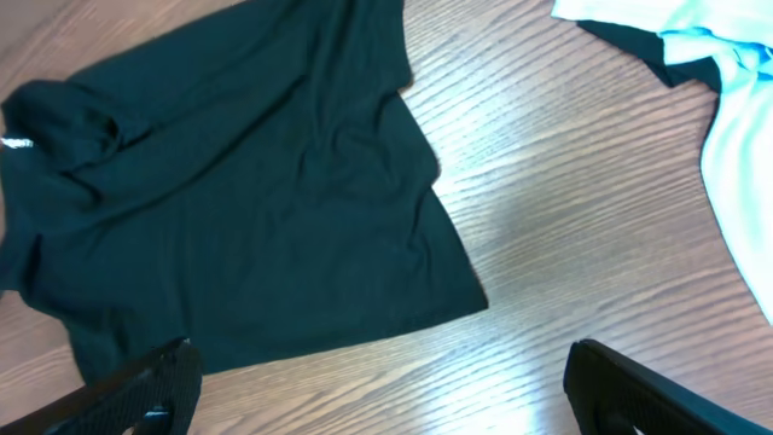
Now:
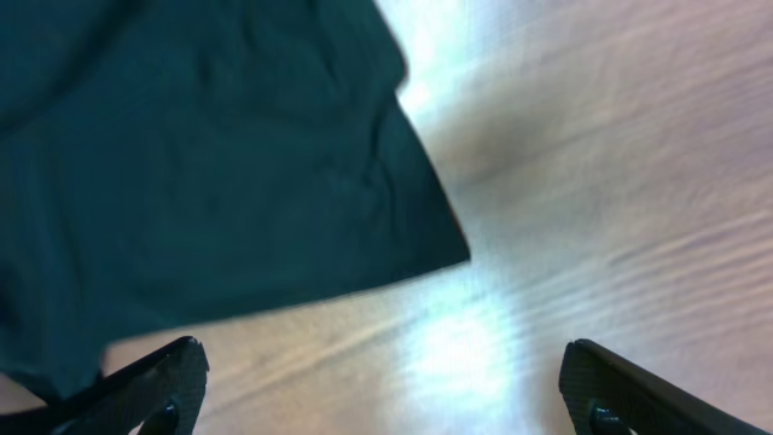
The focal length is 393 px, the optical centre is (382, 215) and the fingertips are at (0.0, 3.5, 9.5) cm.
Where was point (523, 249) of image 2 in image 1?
[529, 299]
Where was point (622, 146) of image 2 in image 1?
[593, 223]
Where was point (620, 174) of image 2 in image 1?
[595, 242]
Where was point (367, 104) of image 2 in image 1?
[412, 192]
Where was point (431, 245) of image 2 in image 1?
[457, 293]
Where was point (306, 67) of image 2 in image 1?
[371, 166]
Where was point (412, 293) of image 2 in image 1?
[442, 335]
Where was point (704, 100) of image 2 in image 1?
[648, 191]
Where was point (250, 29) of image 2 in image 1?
[335, 142]
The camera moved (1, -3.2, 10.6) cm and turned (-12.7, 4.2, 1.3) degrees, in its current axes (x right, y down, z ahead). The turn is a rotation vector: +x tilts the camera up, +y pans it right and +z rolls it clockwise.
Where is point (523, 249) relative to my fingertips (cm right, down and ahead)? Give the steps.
In image 1: (529, 299)
Lens distortion: small
Corrected for the turn = (529, 299) rotated by (12.7, -4.2, -1.3) degrees = (495, 207)
Shift in y = 207 - 249 = -42 px
Pixels from centre = 207 - 215 = -8 px
Depth = (focal length × move down - pixels from centre × move ahead) / shift = (393 × (-3.2) - (-8) × 10.6) / (-42) = (-1257.6 - (-84.8)) / (-42) = -1172.8 / (-42) = 27.9 cm
Right of the camera = (x - centre x) × depth / focal length = (523 - 382) × 27.9 / 393 = 10.0 cm
Down from the camera = (y - centre y) × depth / focal length = (249 - 215) × 27.9 / 393 = 2.4 cm
From the fingertips = (right, down, depth) - fingertips = (10.0, 2.4, 27.9) - (0.0, 3.5, 9.5) = (10.0, -1.1, 18.4) cm
Between the fingers? no
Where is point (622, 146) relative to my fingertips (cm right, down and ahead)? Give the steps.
In image 1: (593, 223)
Lens distortion: small
Corrected for the turn = (593, 223) rotated by (12.7, -4.2, -1.3) degrees = (560, 132)
Shift in x = 560 - 622 = -62 px
Pixels from centre = 560 - 382 = 178 px
Depth = (focal length × move right - pixels from centre × move ahead) / shift = (393 × 1 - 178 × 10.6) / (-62) = (393 - 1886.8) / (-62) = -1493.8 / (-62) = 24.1 cm
Right of the camera = (x - centre x) × depth / focal length = (622 - 382) × 24.1 / 393 = 14.7 cm
Down from the camera = (y - centre y) × depth / focal length = (146 - 215) × 24.1 / 393 = -4.2 cm
From the fingertips = (right, down, depth) - fingertips = (14.7, -4.2, 24.1) - (0.0, 3.5, 9.5) = (14.7, -7.7, 14.6) cm
Between the fingers? no
